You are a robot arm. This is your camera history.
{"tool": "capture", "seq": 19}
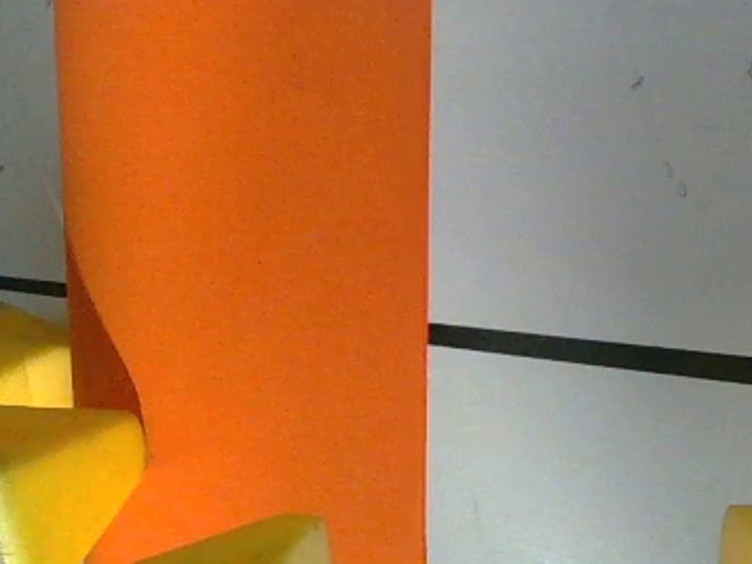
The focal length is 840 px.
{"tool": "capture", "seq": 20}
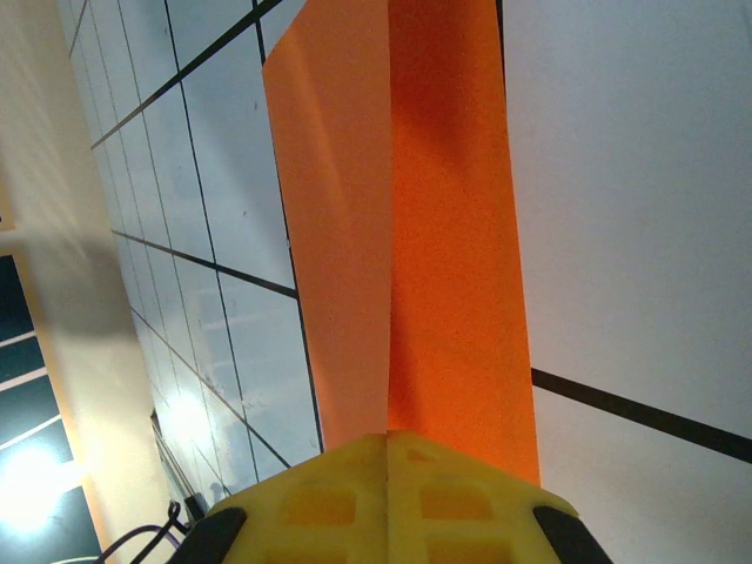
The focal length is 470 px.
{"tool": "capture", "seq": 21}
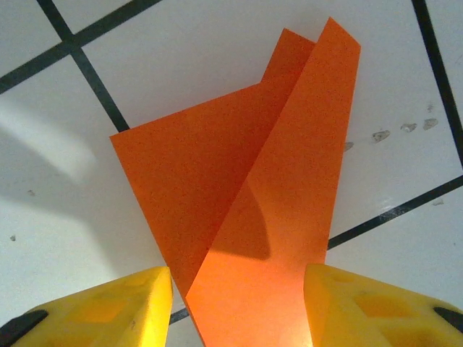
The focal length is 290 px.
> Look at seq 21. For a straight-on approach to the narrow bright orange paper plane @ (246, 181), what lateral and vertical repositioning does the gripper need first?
0.1 inches to the right; 1.2 inches up
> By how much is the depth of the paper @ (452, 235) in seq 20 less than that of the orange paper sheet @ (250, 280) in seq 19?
2.5 inches
